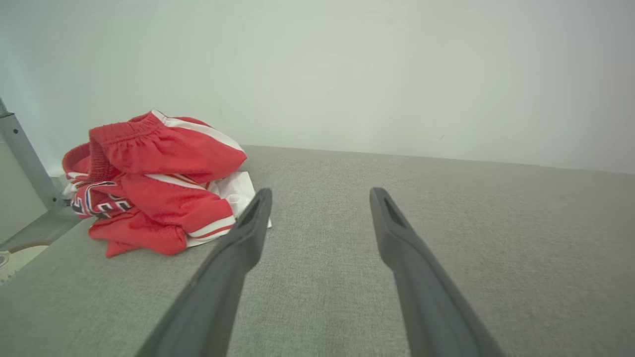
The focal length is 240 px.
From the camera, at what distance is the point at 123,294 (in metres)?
0.21

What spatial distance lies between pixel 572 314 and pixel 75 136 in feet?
3.71

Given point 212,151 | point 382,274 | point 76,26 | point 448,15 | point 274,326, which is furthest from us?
point 76,26

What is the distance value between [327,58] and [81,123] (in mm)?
748

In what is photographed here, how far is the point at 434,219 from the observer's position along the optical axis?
0.947ft

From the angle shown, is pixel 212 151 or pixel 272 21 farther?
pixel 272 21

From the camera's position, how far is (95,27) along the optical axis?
1.819 feet

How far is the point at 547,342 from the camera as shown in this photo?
179 mm

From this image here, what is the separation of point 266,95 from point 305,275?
0.51m

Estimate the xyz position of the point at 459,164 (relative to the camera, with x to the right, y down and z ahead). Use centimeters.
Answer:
(26.4, -4.8, 43.8)

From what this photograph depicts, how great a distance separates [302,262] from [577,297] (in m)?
0.26

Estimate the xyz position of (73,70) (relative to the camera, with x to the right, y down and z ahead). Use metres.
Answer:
(-0.663, -0.329, 0.609)

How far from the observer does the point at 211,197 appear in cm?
25.7

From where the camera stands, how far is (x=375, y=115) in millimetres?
609

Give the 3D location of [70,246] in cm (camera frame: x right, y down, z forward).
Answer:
(-28.2, 6.4, 25.9)

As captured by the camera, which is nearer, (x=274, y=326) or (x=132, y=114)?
(x=274, y=326)

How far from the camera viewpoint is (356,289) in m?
0.21

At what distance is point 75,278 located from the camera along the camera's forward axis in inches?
8.76

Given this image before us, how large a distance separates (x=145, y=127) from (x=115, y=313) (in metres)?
0.18

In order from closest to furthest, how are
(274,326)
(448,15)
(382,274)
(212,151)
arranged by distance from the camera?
(274,326), (382,274), (212,151), (448,15)

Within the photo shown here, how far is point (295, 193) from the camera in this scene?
1.096 ft

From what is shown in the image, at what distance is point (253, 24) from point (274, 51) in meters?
0.07

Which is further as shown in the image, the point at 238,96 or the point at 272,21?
the point at 238,96
